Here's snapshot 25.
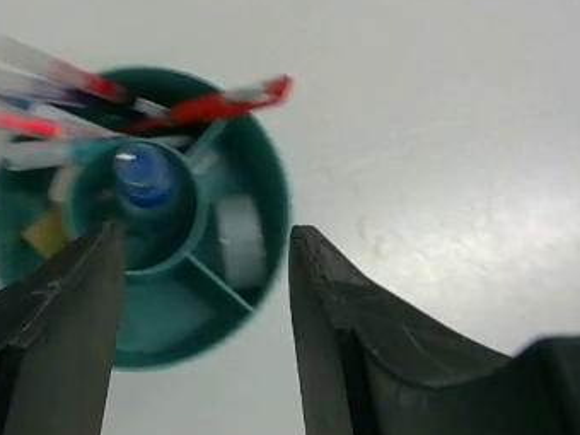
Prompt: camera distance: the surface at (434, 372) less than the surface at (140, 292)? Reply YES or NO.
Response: YES.

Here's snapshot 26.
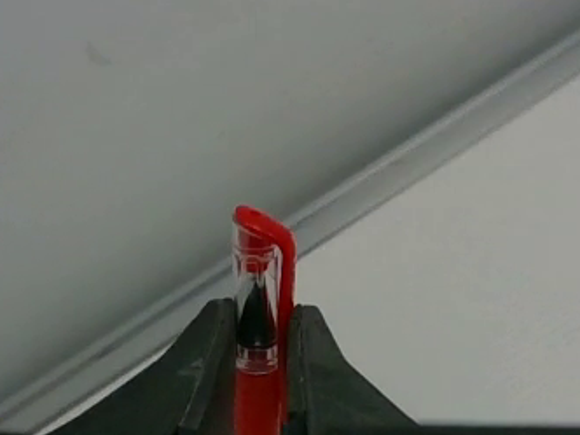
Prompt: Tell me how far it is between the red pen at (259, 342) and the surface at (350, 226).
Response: 42.9 cm.

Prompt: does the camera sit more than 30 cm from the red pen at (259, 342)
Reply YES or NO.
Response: NO.

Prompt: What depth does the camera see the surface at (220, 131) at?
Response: 53.8 cm.

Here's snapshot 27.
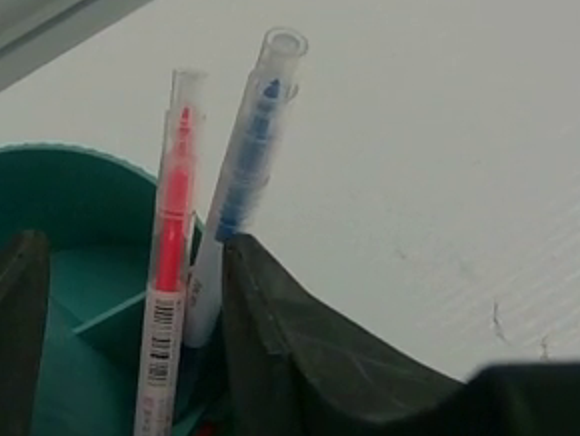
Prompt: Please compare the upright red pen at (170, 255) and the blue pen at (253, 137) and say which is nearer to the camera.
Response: The blue pen.

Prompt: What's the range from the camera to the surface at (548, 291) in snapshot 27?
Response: 27.8 cm.

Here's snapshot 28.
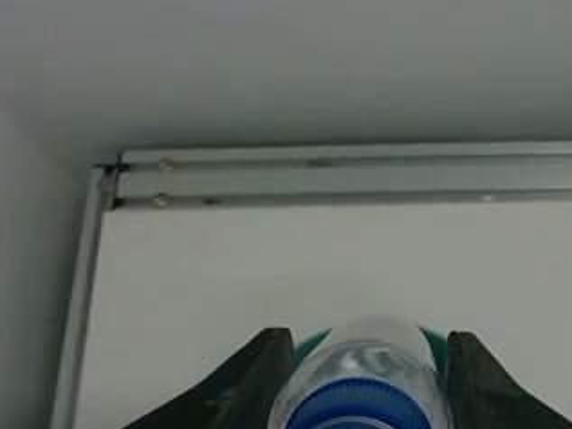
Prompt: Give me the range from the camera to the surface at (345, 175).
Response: 54.0 cm.

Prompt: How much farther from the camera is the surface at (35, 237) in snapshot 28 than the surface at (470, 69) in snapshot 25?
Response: 15.8 cm.

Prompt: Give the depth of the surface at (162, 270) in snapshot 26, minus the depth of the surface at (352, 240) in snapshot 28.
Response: 9.4 cm.

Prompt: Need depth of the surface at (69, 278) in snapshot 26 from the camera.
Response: 55.1 cm.

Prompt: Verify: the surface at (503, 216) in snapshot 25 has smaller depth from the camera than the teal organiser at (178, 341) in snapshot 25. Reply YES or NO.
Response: NO.

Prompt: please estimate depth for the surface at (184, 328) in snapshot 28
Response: 49.7 cm.

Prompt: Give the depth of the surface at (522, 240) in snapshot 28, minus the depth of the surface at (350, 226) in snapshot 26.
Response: -9.2 cm.

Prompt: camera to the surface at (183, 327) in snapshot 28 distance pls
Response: 49.8 cm.

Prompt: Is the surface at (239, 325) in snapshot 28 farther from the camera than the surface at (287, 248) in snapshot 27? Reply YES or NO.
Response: YES.

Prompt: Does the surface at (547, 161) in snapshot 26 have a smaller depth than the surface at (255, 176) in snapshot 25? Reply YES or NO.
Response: NO.

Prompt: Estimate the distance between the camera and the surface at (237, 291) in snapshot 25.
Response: 34.0 cm.

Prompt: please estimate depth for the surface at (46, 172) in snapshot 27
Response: 23.5 cm.

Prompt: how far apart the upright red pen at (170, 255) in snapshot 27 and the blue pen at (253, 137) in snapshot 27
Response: 4.4 cm.

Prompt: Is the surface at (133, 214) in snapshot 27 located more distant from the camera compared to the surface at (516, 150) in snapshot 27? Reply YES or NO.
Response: NO.

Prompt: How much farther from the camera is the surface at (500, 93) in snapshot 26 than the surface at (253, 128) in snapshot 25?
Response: 29.1 cm.

